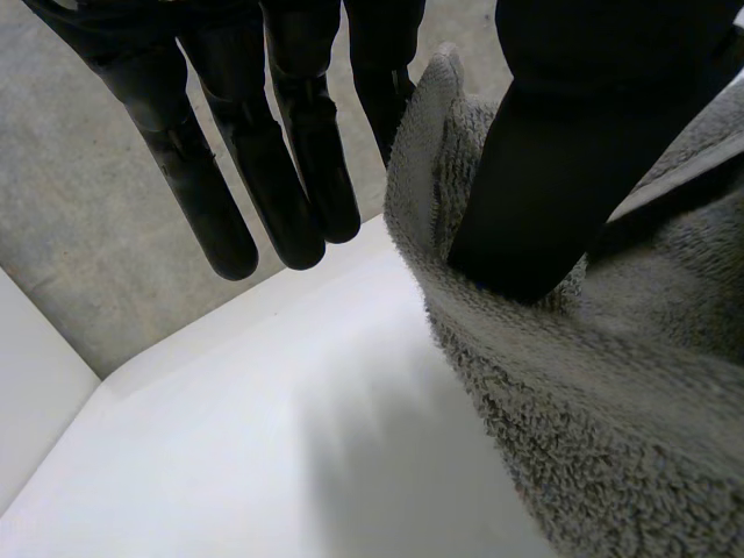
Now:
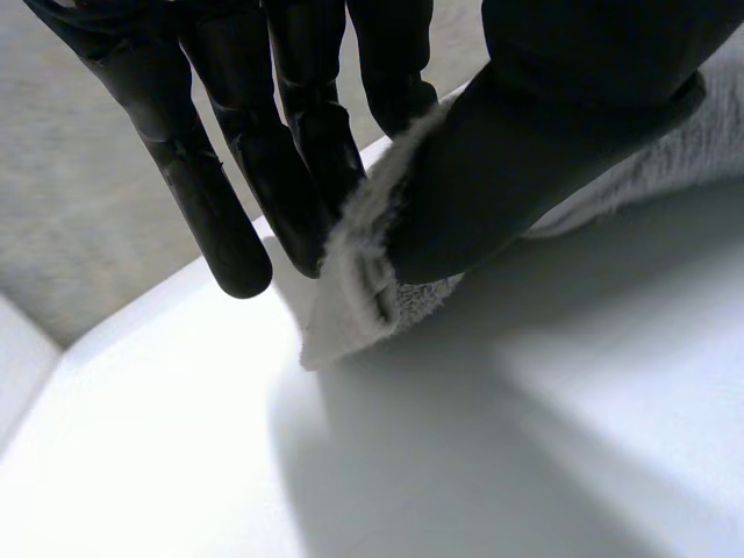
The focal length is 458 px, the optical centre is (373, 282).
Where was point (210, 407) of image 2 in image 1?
[196, 513]
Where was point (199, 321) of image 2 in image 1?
[215, 385]
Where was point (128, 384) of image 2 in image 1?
[134, 449]
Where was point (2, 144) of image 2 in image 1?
[63, 178]
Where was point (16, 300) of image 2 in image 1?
[64, 326]
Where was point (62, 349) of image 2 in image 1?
[100, 378]
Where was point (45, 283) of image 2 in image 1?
[91, 311]
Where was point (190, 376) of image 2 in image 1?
[188, 459]
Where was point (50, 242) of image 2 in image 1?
[98, 272]
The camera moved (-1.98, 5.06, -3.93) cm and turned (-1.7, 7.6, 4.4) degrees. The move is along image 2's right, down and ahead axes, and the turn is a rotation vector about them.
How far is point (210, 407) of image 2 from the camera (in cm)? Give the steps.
Match in image 1: (196, 513)
Lens distortion: small
Corrected for the turn = (196, 513) rotated by (1.7, -7.6, -4.4) degrees = (145, 525)
Disparity in y = 525 - 407 = 118 px
Pixels from centre = 525 - 282 = 243 px
Depth = (focal length * move down - pixels from centre * move ahead) / disparity = (458 * 5.06 - 243 * (-3.93)) / 118 = (2317.48 - (-954.99)) / 118 = 3272.47 / 118 = 27.7 cm
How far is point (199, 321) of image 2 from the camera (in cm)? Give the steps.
Match in image 1: (215, 385)
Lens distortion: small
Corrected for the turn = (215, 385) rotated by (1.7, -7.6, -4.4) degrees = (153, 391)
Disparity in y = 391 - 321 = 70 px
Pixels from centre = 391 - 282 = 109 px
Depth = (focal length * move down - pixels from centre * move ahead) / disparity = (458 * 5.06 - 109 * (-3.93)) / 70 = (2317.48 - (-428.37)) / 70 = 2745.85 / 70 = 39.2 cm
